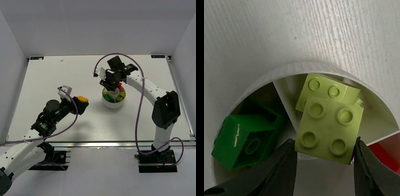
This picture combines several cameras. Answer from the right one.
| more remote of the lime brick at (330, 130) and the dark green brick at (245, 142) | the dark green brick |
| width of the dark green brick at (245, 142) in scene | 4.2 cm |
